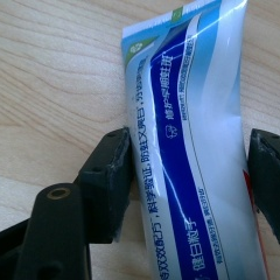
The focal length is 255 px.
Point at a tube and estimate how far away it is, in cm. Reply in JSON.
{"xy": [188, 145], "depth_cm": 8.9}
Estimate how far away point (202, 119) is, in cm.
9.2
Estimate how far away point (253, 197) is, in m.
0.089
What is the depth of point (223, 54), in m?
0.093
